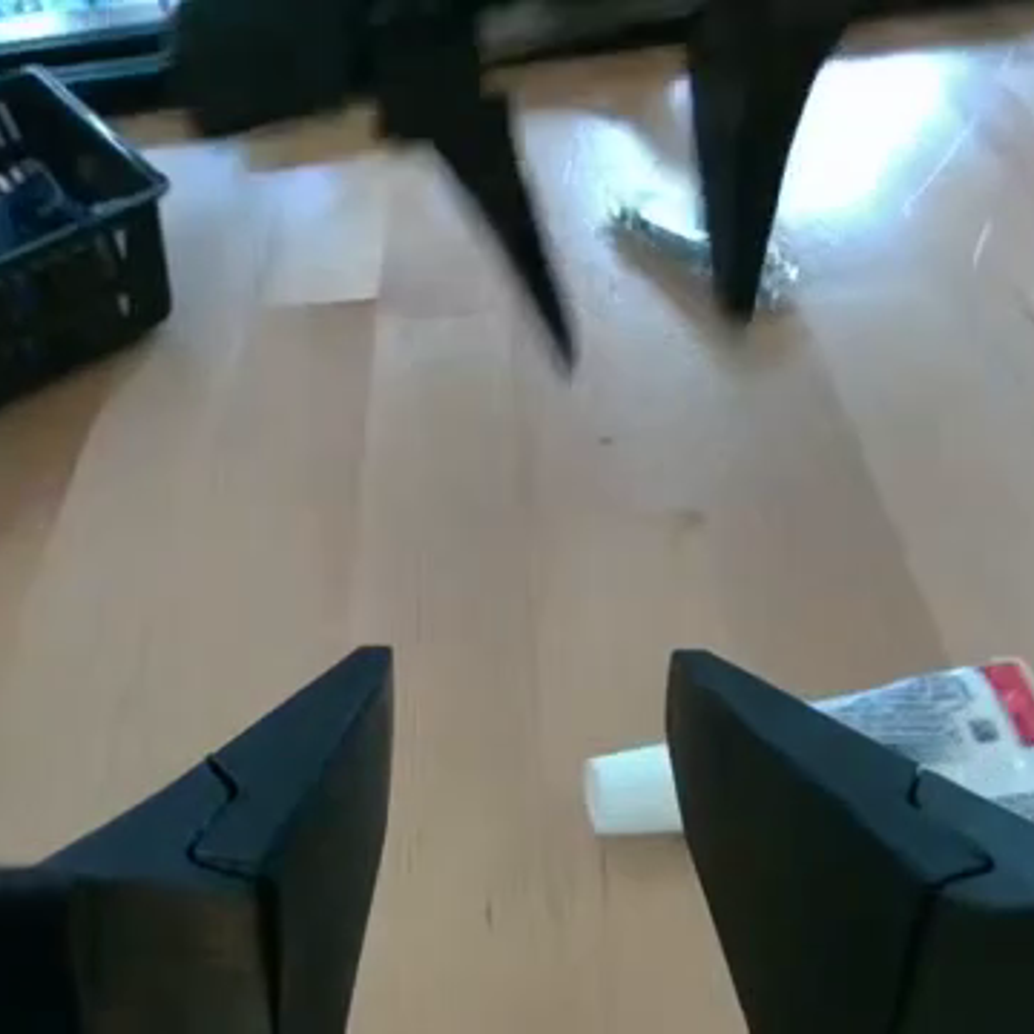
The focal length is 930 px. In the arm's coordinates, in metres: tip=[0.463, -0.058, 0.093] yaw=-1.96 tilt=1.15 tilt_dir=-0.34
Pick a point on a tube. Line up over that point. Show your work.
Tube: pixel (980, 736)
Where the gripper would land: (550, 979)
Offset right in the picture ≈ 0.092 m
Offset up in the picture ≈ 0.040 m
Picture right, in the arm's axes = (cos(yaw), sin(yaw)) = (cos(-1.96), sin(-1.96)) = (-0.379, -0.925)
Picture up, in the arm's axes = (-sin(yaw), cos(yaw)) = (0.925, -0.379)
Move = offset right × picture right + offset up × picture up = 0.092 × (-0.379, -0.925) + 0.040 × (0.925, -0.379) = (0.002, -0.100) m
New position = tip + move = (0.463, -0.058) + (0.002, -0.100) = (0.465, -0.158) m
Distance to move = √(0.002² + (-0.100)²) = 0.100 m
Already lined up (within 0.02 m)? 0.100 ≥ 0.02, so no
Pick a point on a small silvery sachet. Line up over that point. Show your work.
Small silvery sachet: pixel (664, 225)
Where the gripper would land: (550, 979)
Offset right in the picture ≈ 0.063 m
Offset up in the picture ≈ 0.252 m
Picture right, in the arm's axes = (cos(yaw), sin(yaw)) = (cos(-1.96), sin(-1.96)) = (-0.379, -0.925)
Picture up, in the arm's axes = (-sin(yaw), cos(yaw)) = (0.925, -0.379)
Move = offset right × picture right + offset up × picture up = 0.063 × (-0.379, -0.925) + 0.252 × (0.925, -0.379) = (0.209, -0.154) m
New position = tip + move = (0.463, -0.058) + (0.209, -0.154) = (0.672, -0.212) m
Distance to move = √(0.209² + (-0.154)²) = 0.260 m
Already lined up (within 0.02 m)? 0.260 ≥ 0.02, so no
